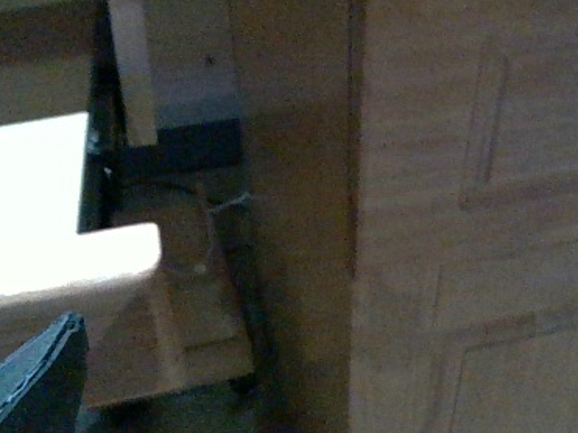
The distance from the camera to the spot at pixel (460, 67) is 0.320 m.
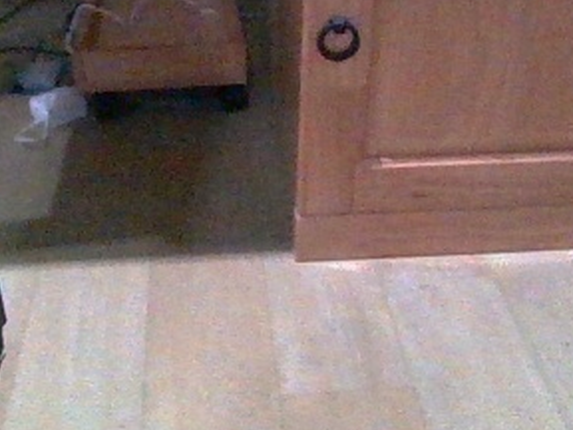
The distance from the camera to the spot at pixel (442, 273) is 0.914 m.
